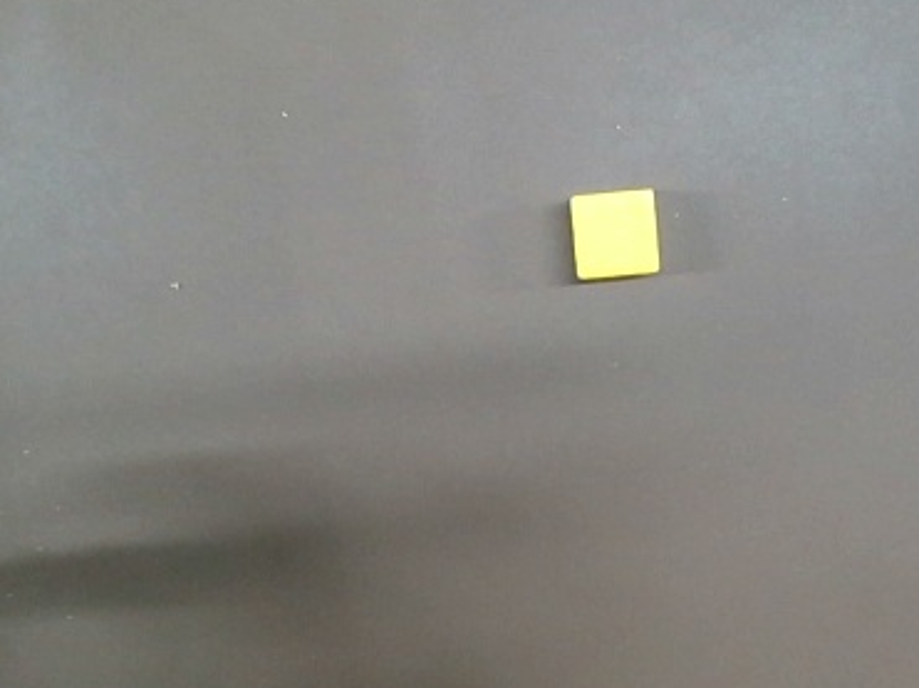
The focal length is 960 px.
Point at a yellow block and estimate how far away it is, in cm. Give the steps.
Location: (615, 223)
Edge pixels: (611, 191), (618, 275)
Size in the image = sqrt((618 - 611)^2 + (275 - 191)^2) = 84 px
True size ≈ 5.1 cm
Depth = focal length * true size / size in the image = 960 * 5.1 / 84 = 58.3 cm
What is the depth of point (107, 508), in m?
0.67
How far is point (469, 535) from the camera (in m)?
0.66
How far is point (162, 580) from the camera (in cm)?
68.0
